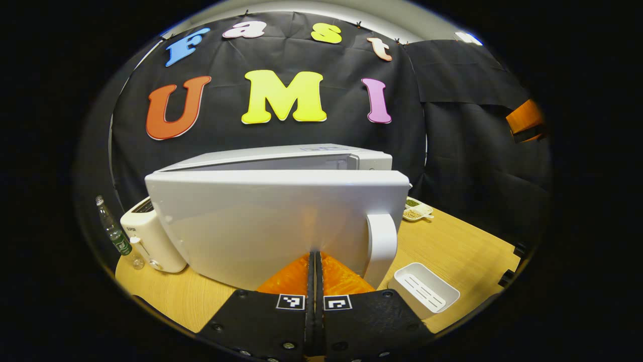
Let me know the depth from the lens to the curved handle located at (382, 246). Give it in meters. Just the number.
0.113
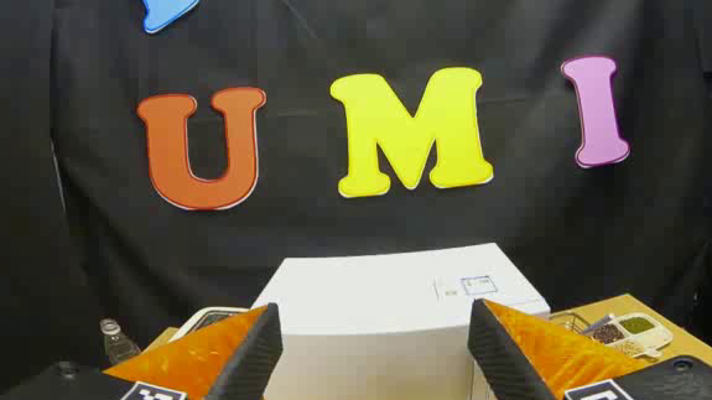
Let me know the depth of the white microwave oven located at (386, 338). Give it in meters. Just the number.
0.447
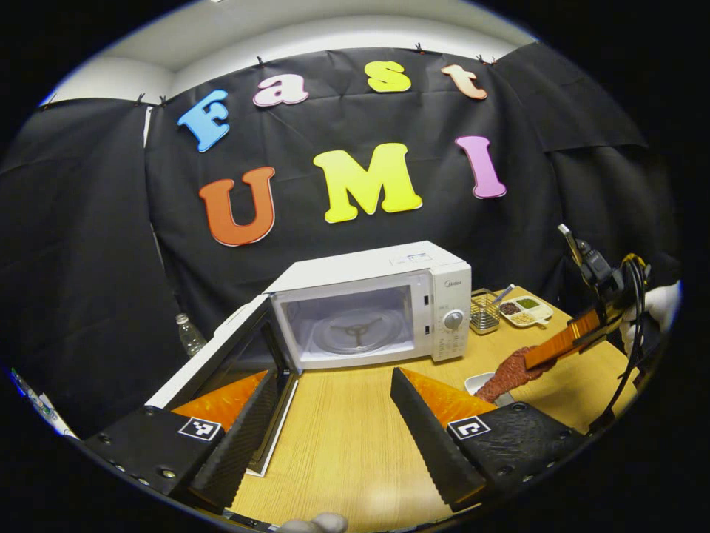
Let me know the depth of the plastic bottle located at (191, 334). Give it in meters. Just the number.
0.419
